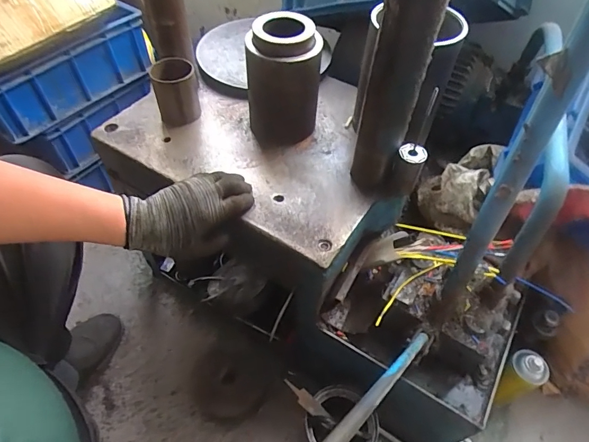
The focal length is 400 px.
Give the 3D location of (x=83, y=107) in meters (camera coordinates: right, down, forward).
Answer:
(-0.502, -0.270, 0.962)

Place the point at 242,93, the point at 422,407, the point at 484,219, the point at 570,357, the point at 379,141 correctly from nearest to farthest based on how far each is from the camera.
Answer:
the point at 484,219 < the point at 379,141 < the point at 422,407 < the point at 242,93 < the point at 570,357

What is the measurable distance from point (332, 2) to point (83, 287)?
2.733 feet

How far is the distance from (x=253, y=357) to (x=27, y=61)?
74.2cm

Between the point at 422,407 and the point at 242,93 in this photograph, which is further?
the point at 242,93

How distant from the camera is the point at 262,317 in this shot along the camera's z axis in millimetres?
889

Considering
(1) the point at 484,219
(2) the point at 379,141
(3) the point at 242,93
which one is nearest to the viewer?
(1) the point at 484,219

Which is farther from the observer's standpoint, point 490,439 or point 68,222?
point 490,439

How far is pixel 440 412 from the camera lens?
619 millimetres

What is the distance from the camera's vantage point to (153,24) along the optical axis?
0.647m

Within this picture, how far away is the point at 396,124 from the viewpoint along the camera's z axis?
54.3cm

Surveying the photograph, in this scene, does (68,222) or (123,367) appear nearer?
(68,222)

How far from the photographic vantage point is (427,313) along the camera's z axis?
1.913 feet

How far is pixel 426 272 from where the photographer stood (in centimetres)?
61.8

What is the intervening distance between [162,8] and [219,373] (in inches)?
26.11

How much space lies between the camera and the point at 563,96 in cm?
35.7

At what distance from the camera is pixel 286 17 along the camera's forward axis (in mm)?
603

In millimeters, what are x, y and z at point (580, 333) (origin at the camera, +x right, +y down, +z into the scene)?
(580, 228, 818)

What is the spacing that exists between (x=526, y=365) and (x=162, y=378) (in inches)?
28.09

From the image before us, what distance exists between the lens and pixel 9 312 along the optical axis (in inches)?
19.61

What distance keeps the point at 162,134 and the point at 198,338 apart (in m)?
0.466

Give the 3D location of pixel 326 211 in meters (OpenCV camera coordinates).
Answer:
(0.046, -0.014, 0.589)

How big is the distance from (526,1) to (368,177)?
0.503m
